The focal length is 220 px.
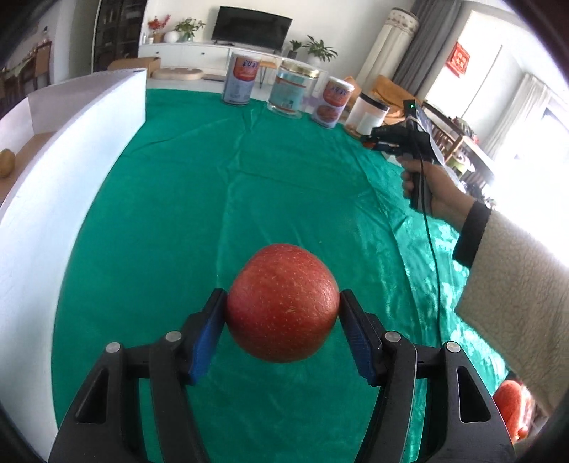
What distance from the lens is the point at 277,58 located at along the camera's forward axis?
6.097ft

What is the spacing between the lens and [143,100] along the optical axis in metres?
0.24

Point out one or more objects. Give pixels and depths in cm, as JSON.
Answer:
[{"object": "apple", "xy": [282, 302], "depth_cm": 8.6}]

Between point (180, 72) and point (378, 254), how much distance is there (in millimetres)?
2578

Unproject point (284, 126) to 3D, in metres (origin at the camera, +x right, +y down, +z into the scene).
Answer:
(0.005, -0.210, 0.390)

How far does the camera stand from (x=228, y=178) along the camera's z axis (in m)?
0.25

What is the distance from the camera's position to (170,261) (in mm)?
173

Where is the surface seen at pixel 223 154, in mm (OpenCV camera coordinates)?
(-80, -110, 280)

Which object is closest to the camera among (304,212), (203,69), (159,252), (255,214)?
(159,252)

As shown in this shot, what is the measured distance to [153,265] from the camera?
0.17 metres

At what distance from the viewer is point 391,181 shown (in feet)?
1.31

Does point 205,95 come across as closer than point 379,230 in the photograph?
No

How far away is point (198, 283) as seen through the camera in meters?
0.17

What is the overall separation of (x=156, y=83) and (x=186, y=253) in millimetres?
2384

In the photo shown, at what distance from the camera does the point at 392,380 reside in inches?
1.88

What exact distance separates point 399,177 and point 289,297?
0.46 m

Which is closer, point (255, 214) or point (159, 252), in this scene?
point (159, 252)

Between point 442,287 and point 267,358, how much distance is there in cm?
30.8
